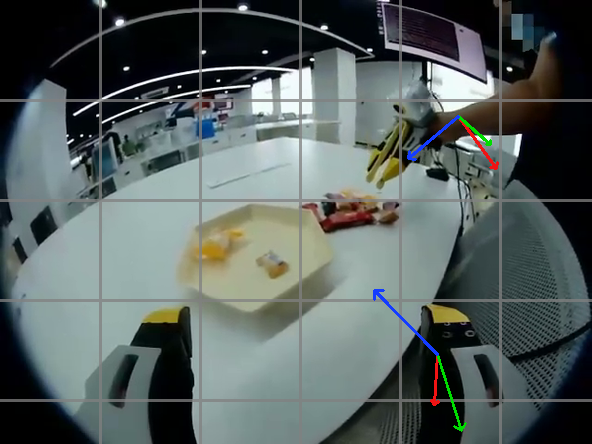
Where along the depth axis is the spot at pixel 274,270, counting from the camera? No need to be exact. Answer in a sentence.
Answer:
The image puts the spot at pixel 274,270 at a depth of 23 centimetres.
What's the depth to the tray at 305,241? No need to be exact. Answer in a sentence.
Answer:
The depth at the tray at 305,241 is 29 centimetres.
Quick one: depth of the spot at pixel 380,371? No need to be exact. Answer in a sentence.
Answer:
In this image, the depth of the spot at pixel 380,371 is roughly 13 centimetres.
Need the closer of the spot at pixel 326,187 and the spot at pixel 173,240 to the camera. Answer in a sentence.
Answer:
Of the spot at pixel 326,187 and the spot at pixel 173,240, the camera is closer to the spot at pixel 173,240.
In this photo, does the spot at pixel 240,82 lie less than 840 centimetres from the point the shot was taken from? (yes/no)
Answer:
yes
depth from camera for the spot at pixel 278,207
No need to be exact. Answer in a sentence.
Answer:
Relative to the camera, the spot at pixel 278,207 sits at a depth of 33 centimetres.
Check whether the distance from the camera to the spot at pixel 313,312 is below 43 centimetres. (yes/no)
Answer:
yes
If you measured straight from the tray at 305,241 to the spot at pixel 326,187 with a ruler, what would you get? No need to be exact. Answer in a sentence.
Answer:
The straight-line distance between the tray at 305,241 and the spot at pixel 326,187 is 23 centimetres.
